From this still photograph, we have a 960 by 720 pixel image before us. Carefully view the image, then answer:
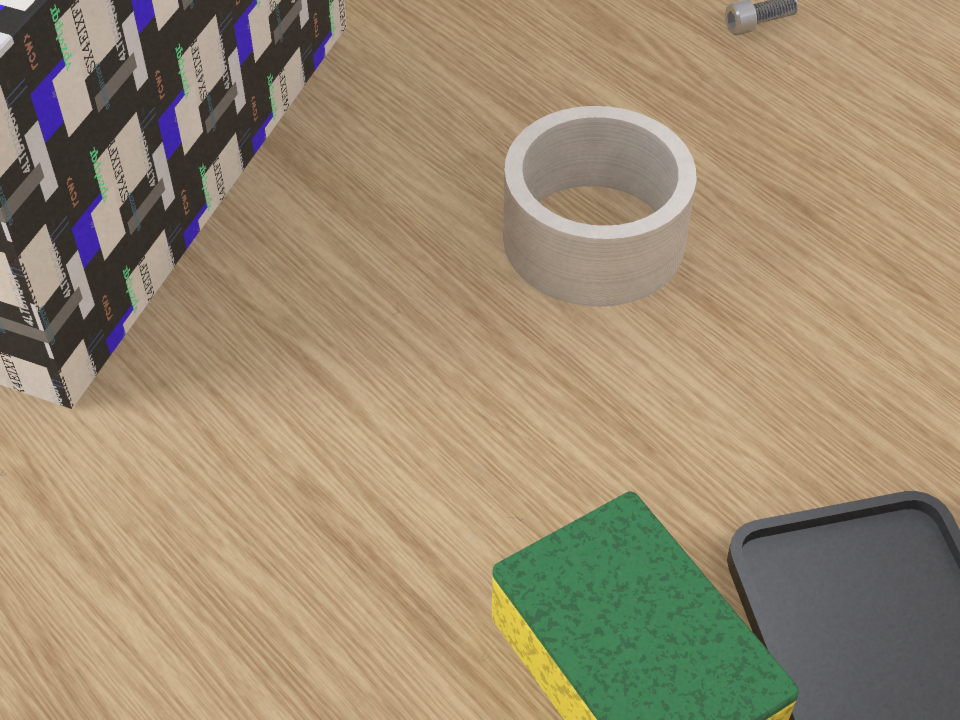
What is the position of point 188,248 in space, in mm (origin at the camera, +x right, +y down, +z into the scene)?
(-148, -57, 737)

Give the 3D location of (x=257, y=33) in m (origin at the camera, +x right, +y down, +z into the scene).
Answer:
(-0.114, -0.167, 0.740)

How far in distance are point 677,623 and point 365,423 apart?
0.604 ft

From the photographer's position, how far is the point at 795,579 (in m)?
0.613

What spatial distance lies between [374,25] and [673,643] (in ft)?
1.468

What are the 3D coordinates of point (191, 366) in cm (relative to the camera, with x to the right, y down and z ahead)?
(-13.7, 0.3, 68.8)

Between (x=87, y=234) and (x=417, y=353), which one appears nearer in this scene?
(x=87, y=234)

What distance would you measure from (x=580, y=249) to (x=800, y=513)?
0.160 meters

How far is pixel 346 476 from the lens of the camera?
2.128ft

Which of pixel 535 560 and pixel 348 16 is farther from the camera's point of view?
pixel 348 16

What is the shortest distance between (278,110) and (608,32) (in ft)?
0.659

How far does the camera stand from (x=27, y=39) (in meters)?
0.554

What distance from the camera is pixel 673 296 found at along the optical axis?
71.7 centimetres

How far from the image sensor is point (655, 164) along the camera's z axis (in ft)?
2.405

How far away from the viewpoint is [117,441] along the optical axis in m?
0.661

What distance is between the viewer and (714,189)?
30.11 inches

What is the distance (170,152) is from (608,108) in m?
0.218

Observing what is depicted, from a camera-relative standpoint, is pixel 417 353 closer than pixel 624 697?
No

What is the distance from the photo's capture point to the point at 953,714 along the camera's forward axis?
0.574 m

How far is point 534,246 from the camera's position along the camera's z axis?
2.291ft

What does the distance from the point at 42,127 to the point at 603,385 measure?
275 millimetres

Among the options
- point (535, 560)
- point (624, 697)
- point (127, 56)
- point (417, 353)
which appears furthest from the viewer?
point (417, 353)

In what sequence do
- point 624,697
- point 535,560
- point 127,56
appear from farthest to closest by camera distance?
point 127,56 → point 535,560 → point 624,697
